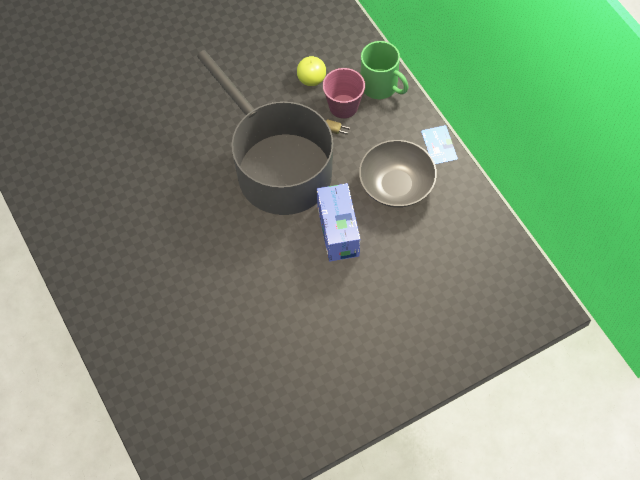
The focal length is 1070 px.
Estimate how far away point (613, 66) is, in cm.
219.7
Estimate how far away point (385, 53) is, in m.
2.275
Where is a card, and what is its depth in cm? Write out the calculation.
Location: (439, 144)
Opposite edges: (427, 149), (451, 141)
Apparent size = sqrt((451 - 427)^2 + (149 - 141)^2) = 25 px
Actual size: about 5.3 cm
Depth = focal length * actual size / apparent size = 1070 * 5.3 / 25 = 226.8 cm
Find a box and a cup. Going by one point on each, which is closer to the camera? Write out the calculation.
Box: at (338, 222), depth: about 207.3 cm
Cup: at (343, 91), depth: about 228.8 cm
Comparison: 207.3 < 228.8
Answer: box
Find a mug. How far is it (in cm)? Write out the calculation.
Location: (381, 61)
Opposite edges: (374, 42), (388, 96)
Apparent size = sqrt((388 - 374)^2 + (96 - 42)^2) = 56 px
Actual size: about 11.7 cm
Depth = focal length * actual size / apparent size = 1070 * 11.7 / 56 = 223.6 cm
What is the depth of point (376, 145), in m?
2.185
